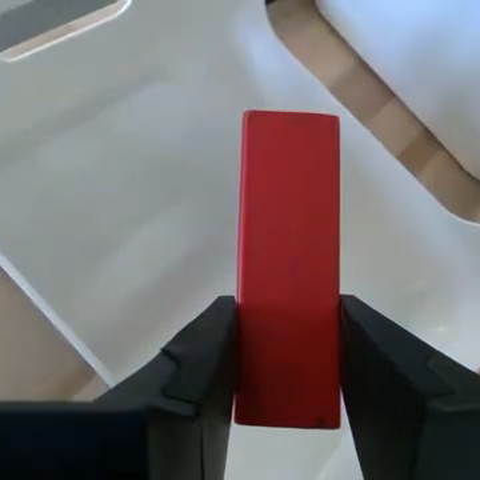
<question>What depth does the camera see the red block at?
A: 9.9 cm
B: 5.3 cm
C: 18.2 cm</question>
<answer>A</answer>
